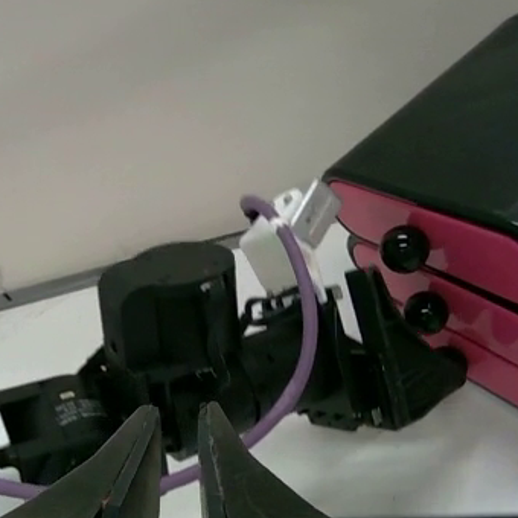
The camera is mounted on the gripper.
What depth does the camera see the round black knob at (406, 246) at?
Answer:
It's about 0.364 m away.
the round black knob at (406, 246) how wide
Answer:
Looks like 0.028 m.
